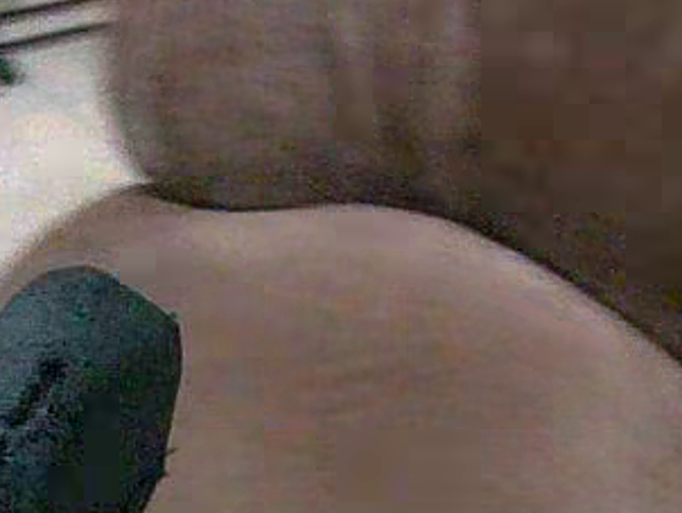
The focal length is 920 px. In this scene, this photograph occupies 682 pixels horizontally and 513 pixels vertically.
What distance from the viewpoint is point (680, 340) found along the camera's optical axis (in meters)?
0.671

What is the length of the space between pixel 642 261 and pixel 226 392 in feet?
1.063

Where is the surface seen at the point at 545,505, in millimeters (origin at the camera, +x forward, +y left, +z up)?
(553, -125, -152)

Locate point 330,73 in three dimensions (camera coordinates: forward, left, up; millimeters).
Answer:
(767, 8, 154)

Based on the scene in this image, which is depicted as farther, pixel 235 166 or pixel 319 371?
pixel 235 166

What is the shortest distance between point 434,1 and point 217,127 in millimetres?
209

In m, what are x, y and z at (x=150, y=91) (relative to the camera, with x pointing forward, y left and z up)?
(0.765, 0.156, 0.136)

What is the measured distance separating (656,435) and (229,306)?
31.7cm

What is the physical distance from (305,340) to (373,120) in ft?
0.748

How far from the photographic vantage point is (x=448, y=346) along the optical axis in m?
0.659

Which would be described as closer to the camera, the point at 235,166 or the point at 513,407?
the point at 513,407

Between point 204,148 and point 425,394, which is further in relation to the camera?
point 204,148

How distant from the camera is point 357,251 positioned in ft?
2.481

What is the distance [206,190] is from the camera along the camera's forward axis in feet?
2.657

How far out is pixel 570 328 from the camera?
69.5 centimetres

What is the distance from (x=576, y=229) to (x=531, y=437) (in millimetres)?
198

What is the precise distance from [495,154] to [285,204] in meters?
0.196

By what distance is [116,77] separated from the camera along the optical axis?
78.0 centimetres

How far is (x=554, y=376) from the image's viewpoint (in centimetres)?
64.7

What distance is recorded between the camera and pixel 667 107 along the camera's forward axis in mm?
642

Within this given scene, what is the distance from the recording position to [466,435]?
591 millimetres
